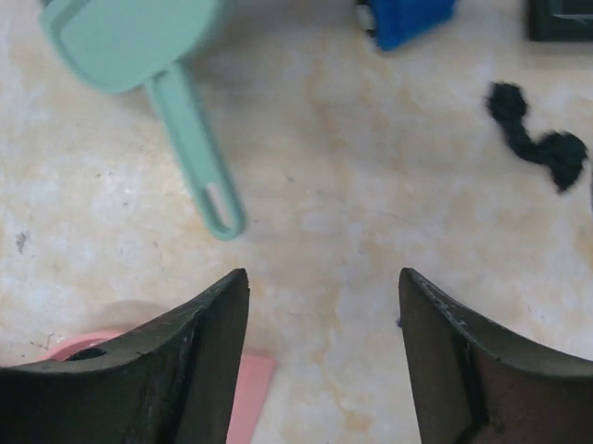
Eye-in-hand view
Query: Which is at a greater distance from the camera, the point at [191, 357] or the point at [330, 325]?
Result: the point at [330, 325]
Query: Please report the distance between the lens and the point at [510, 49]. Give it in inches.
Result: 10.1 in
Query: From the point at [510, 49], how far is the point at [491, 57] (inches)?
Result: 0.6 in
